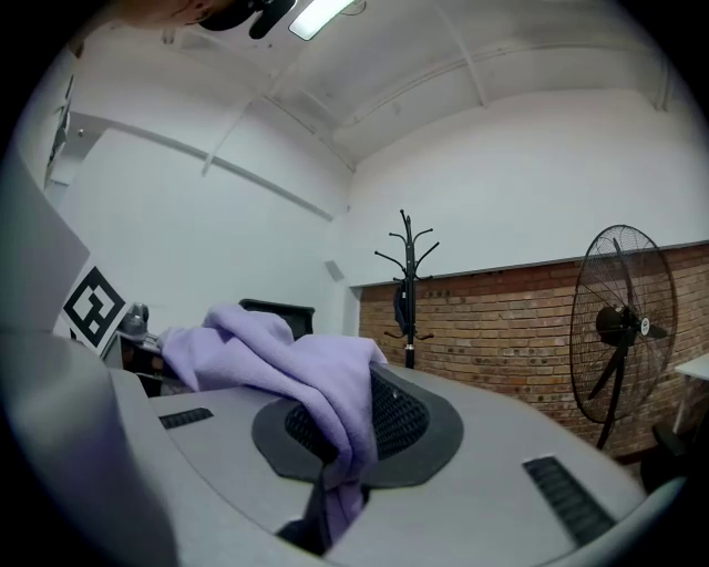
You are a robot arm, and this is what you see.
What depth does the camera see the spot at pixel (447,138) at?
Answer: 1.16 m
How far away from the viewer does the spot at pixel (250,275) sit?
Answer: 1.09 m
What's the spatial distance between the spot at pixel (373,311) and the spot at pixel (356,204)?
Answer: 1.20 m
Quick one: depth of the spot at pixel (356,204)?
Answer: 1.80 m
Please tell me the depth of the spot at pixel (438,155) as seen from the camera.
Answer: 1.20 m
